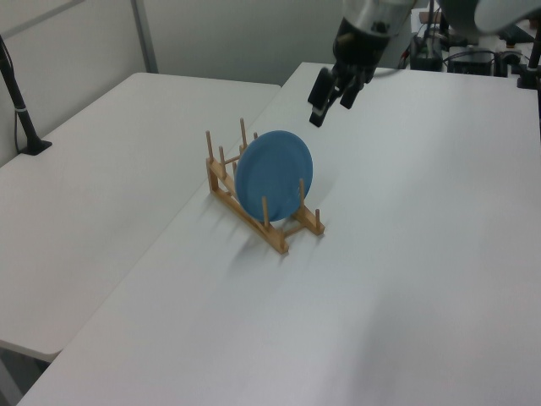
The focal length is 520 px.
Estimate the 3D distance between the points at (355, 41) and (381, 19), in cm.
5.0
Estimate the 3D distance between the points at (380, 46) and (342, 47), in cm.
5.3
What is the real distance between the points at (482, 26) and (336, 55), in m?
0.206
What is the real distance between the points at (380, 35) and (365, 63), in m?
0.049
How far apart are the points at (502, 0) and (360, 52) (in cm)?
19.5
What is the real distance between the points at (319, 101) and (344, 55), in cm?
7.6
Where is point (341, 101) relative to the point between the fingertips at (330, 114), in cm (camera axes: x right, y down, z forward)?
2.3, -2.8, 2.6
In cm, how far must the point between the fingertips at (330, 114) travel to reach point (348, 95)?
4.9
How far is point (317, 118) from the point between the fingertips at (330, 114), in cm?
6.0
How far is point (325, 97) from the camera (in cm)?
75.4
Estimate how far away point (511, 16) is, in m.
0.612
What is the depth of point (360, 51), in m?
0.726
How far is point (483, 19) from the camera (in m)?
0.608
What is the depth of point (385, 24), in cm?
69.0
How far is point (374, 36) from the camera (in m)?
0.719
